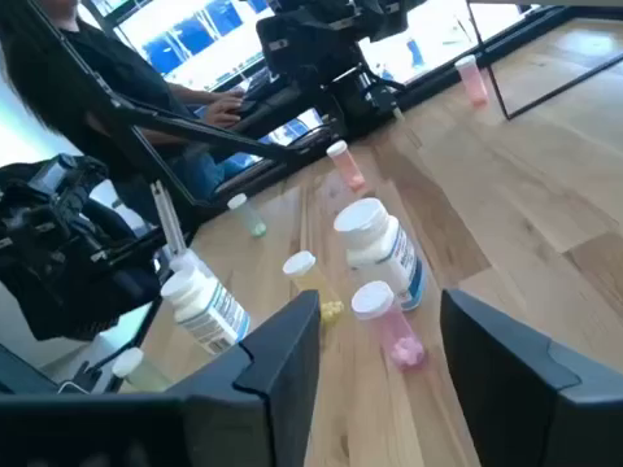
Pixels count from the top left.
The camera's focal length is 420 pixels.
Of pixel (419, 302) and pixel (587, 366), which is a longer way from the camera?
=> Pixel (419, 302) is deeper.
Of pixel (480, 212) and pixel (360, 65), which is a longer way from the camera?
=> Pixel (360, 65) is deeper.
Of pixel (527, 35) and pixel (173, 31), which is a longer way from the camera?
=> Pixel (173, 31) is deeper.
What depth would a depth sensor at the camera report for pixel (274, 396)?
=> Close to 0.06 m.
Judging from the image, how far is pixel (527, 35) from pixel (360, 65)?
=> Roughly 0.28 m in a straight line.
